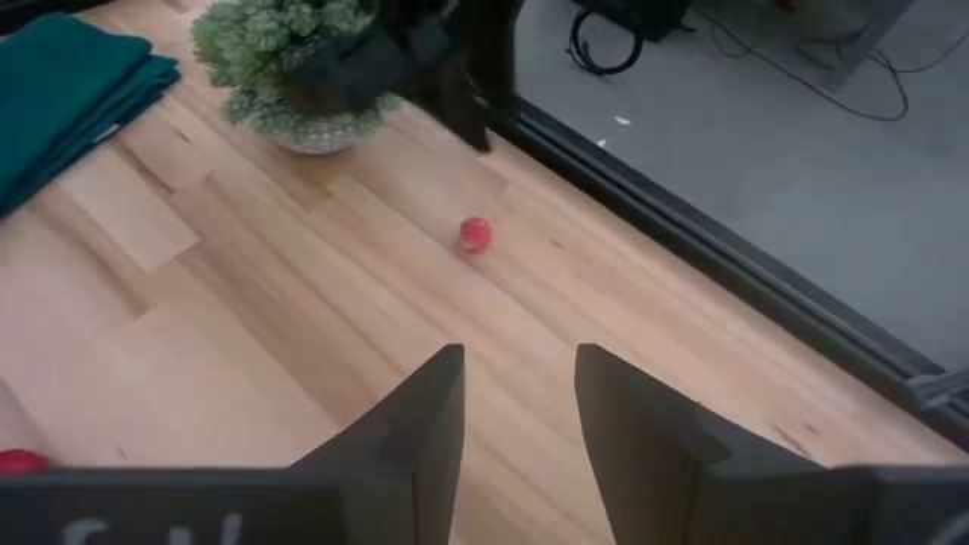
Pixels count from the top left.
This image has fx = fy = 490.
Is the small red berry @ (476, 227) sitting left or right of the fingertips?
left

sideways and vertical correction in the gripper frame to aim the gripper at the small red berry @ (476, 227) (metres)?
left: 0.015, down: 0.042

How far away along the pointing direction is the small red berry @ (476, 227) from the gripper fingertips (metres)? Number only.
0.268

